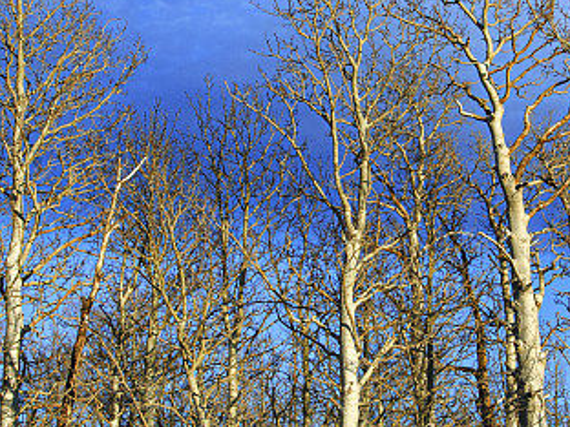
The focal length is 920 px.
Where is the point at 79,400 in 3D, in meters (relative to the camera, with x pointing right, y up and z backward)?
(-3.66, -3.36, -16.50)

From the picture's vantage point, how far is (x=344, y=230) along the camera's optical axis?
1363 cm

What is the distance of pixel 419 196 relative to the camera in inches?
748

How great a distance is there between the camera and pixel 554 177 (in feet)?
53.4

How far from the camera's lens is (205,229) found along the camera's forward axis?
19299 mm

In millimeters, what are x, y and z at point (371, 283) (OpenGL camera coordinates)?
(1348, -1091, -14057)

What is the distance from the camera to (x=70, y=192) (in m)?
17.2

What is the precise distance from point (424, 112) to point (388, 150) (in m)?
1.59

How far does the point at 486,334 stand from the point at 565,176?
3.55 meters

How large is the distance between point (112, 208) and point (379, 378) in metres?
6.43

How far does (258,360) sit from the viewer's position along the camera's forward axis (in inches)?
748

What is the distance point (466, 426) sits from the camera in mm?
16266

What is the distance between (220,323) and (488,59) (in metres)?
7.32

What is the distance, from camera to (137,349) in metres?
21.2

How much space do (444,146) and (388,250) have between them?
27.0 ft

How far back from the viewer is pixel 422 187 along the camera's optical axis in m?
20.7

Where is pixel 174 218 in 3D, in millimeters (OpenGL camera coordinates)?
(-2248, -105, -18946)
